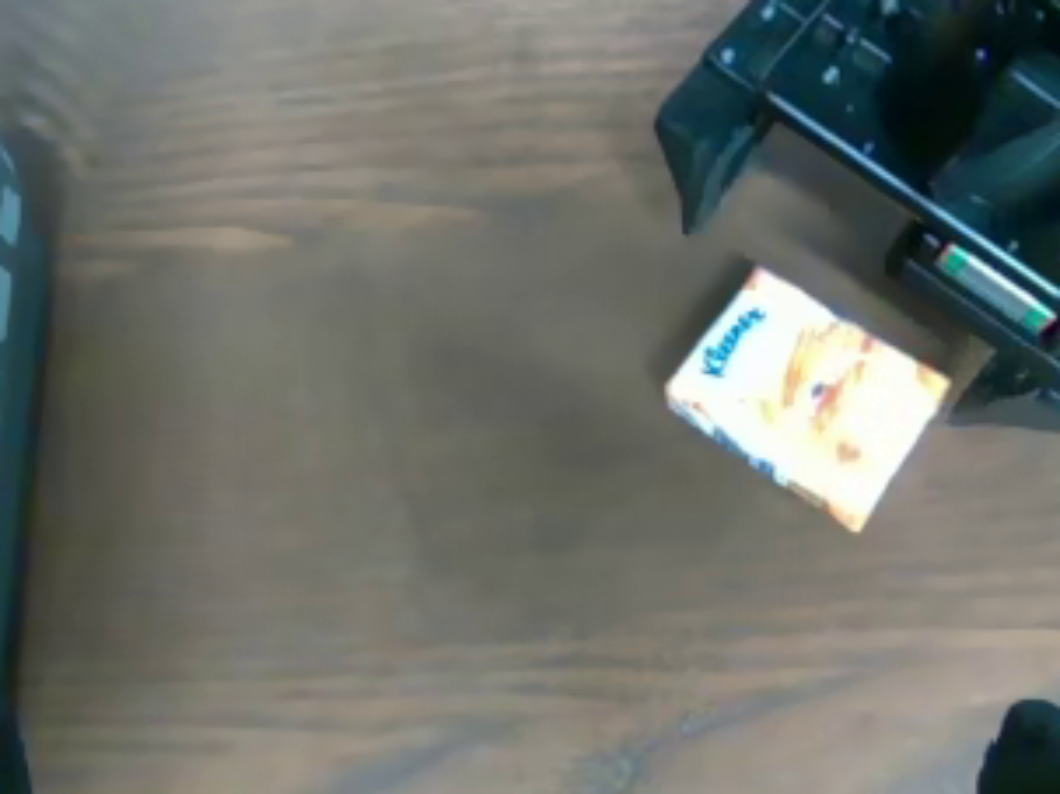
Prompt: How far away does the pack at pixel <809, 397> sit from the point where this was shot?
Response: Approx. 0.358 m.

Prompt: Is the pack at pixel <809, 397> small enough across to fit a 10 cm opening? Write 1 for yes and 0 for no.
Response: 1

